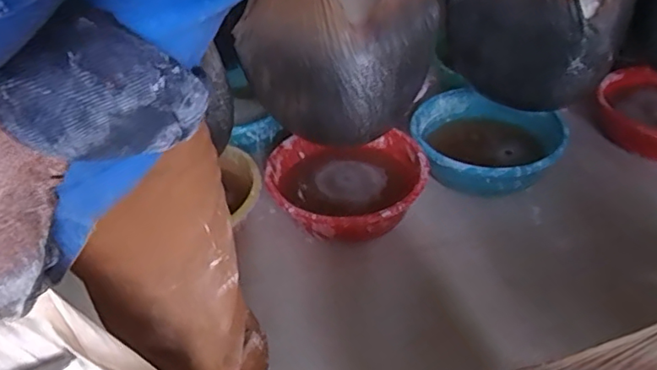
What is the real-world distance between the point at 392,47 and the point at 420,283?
56.2cm

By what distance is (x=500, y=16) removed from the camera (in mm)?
1194

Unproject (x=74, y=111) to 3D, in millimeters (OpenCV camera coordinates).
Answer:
(-115, -33, 253)

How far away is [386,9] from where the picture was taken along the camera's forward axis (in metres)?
1.025

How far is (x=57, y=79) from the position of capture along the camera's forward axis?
0.244 metres

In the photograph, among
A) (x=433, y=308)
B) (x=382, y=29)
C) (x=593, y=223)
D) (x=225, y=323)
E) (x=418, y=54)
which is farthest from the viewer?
(x=593, y=223)

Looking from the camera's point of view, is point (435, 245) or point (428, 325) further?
point (435, 245)

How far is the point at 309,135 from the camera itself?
1.177m

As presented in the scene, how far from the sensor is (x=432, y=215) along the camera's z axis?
1481 millimetres

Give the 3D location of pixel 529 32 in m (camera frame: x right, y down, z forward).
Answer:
(0.422, -0.319, 1.170)

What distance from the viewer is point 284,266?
1.377 m

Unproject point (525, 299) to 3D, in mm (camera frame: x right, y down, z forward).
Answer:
(457, 265, 1295)

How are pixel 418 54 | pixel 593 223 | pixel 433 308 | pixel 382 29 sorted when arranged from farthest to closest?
1. pixel 593 223
2. pixel 433 308
3. pixel 418 54
4. pixel 382 29

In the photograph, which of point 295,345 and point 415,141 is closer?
point 295,345

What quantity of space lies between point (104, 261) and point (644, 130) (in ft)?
5.223

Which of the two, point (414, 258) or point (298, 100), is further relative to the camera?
point (414, 258)

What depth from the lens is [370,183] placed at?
4.730 feet

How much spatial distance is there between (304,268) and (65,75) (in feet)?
3.803

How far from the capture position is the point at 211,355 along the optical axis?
23.31 inches

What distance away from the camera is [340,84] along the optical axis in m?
1.034

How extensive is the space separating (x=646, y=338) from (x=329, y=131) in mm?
810

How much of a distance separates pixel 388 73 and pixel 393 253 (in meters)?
0.492

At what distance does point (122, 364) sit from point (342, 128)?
2.576ft
